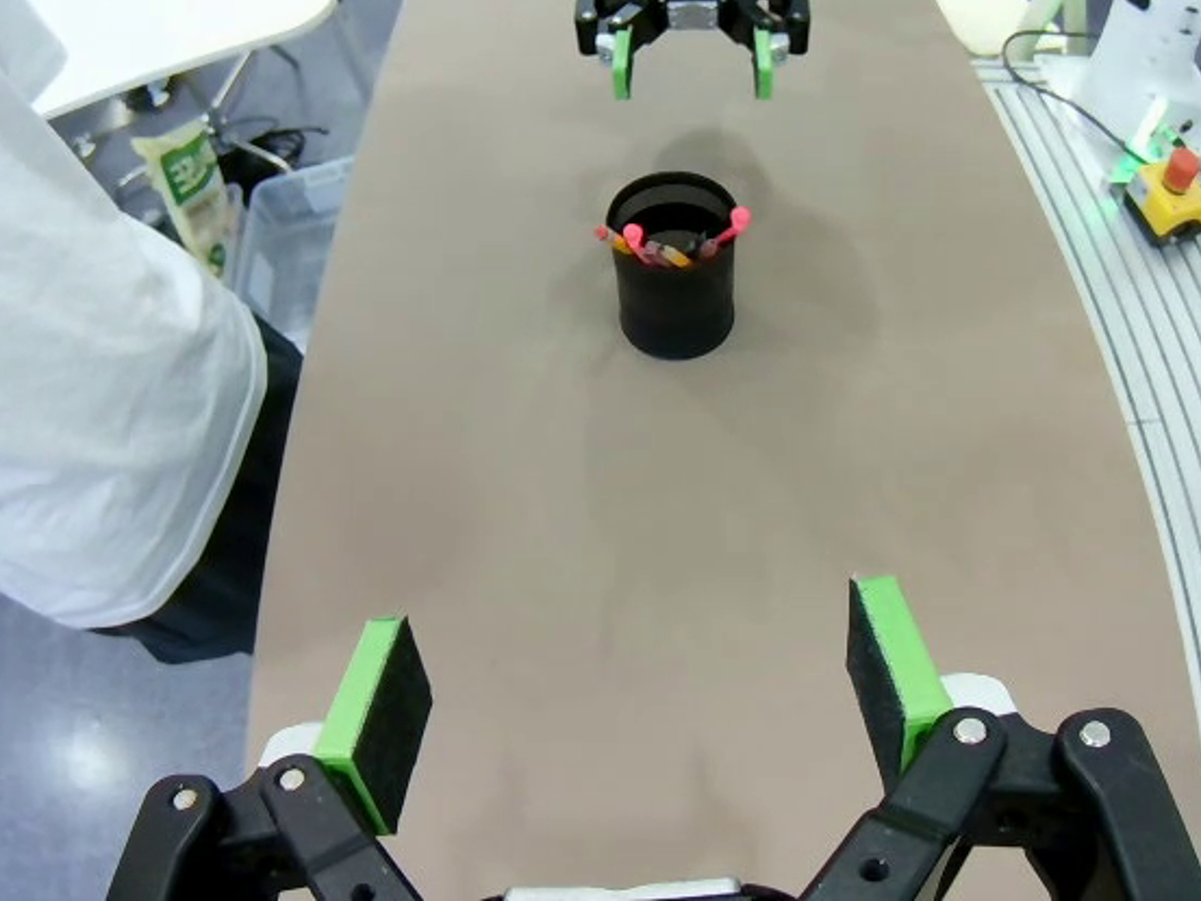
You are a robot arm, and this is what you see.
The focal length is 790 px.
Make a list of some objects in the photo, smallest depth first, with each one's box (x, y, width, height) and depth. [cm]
1. black pencil cup: [606, 172, 130, 188], 49.4 cm
2. green white plastic bag: [130, 119, 111, 159], 162.7 cm
3. clear plastic bin: [232, 156, 120, 194], 188.7 cm

